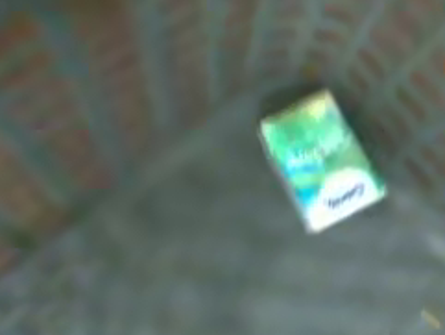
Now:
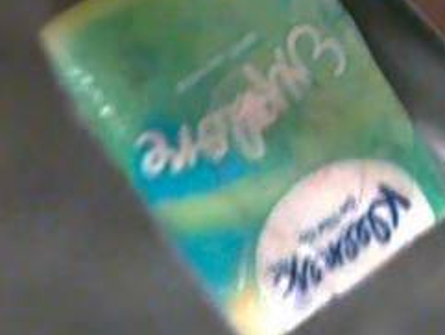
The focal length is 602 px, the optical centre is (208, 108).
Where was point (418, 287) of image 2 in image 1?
[378, 237]
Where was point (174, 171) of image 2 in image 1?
[296, 167]
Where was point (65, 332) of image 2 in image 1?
[249, 232]
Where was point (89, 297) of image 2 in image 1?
[258, 221]
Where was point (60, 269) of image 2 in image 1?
[250, 210]
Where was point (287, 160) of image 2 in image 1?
[330, 167]
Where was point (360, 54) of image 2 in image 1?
[354, 141]
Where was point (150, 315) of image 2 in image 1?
[279, 231]
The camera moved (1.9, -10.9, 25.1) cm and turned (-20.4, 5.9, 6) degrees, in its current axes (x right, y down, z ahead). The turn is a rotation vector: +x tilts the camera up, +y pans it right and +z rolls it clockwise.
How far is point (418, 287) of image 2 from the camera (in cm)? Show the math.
Match in image 1: (378, 237)
Lens distortion: small
Without the rotation = (378, 237) rotated by (20.4, -5.9, -6) degrees = (312, 5)
Disparity in y = 5 - 287 = -282 px
Pixels from centre = 5 - 108 = -103 px
Depth = (focal length * move down - pixels from centre * move ahead) / disparity = (602 * (-10.9) - (-103) * 25.1) / (-282) = (-6561.8 - (-2585.3)) / (-282) = -3976.5 / (-282) = 14.1 cm
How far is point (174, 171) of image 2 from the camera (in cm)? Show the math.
Match in image 1: (296, 167)
Lens distortion: small
Without the rotation = (296, 167) rotated by (20.4, -5.9, -6) degrees = (229, -57)
Disparity in y = -57 - 171 = -228 px
Pixels from centre = -57 - 108 = -165 px
Depth = (focal length * move down - pixels from centre * move ahead) / disparity = (602 * (-10.9) - (-165) * 25.1) / (-228) = (-6561.8 - (-4141.5)) / (-228) = -2420.3 / (-228) = 10.6 cm
